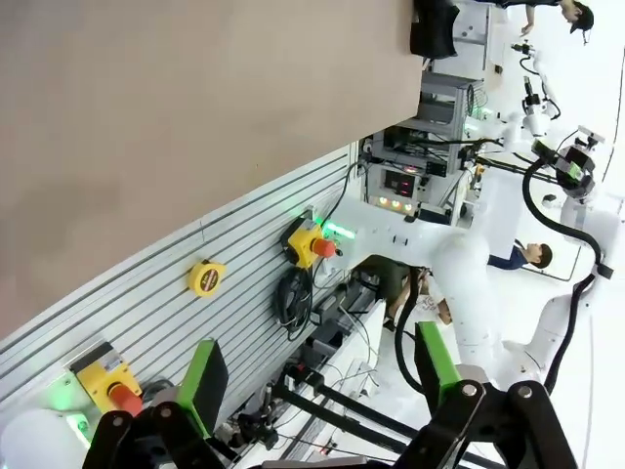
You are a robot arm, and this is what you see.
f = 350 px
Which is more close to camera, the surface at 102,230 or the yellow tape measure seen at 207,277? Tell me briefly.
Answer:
The surface at 102,230 sits closer.
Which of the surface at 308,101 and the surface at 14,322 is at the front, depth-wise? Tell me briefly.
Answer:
Pretty sure it's the surface at 14,322.
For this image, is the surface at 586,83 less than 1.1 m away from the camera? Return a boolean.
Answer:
False
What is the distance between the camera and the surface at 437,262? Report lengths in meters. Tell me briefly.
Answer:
Estimated at 0.736 m.
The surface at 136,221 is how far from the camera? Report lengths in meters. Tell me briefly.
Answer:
Somewhere near 0.294 m.
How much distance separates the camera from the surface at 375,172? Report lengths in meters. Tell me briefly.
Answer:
That's 2.785 m.
